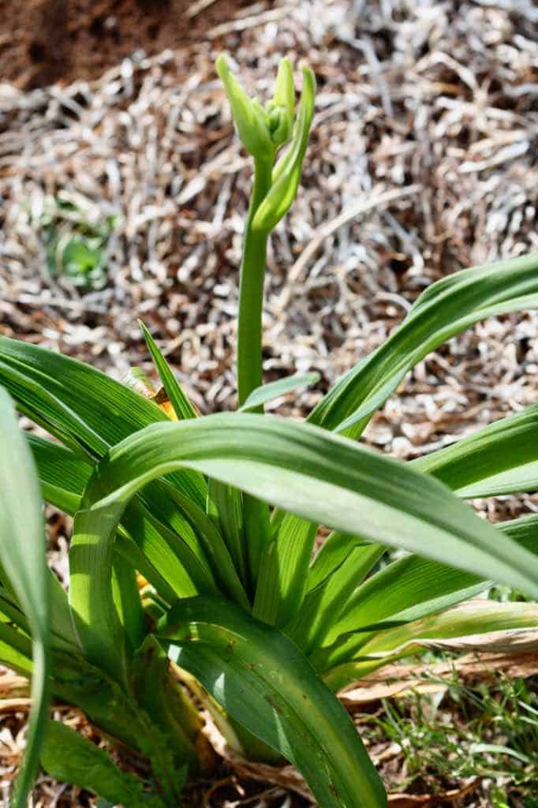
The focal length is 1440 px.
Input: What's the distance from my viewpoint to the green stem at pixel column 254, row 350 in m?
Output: 1.12 meters.
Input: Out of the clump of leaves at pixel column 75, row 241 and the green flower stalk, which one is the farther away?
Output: The clump of leaves.
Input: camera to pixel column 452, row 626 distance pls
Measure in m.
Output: 1.14 meters.
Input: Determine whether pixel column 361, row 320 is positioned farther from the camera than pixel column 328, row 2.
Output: No.
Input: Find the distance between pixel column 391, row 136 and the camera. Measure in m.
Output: 1.92 meters.
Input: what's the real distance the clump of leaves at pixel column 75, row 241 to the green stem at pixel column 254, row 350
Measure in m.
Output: 0.89 meters.
